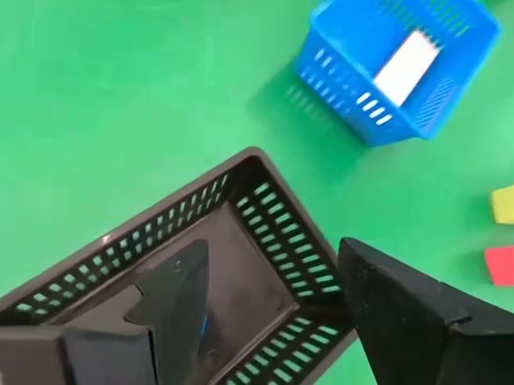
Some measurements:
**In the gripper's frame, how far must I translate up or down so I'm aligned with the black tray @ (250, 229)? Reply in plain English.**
The gripper's vertical error to the black tray @ (250, 229), expressed in its own frame, is 0.043 m down.

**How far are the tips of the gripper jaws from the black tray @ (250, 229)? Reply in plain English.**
Distance from the claw tips to the black tray @ (250, 229) is estimated at 0.118 m.

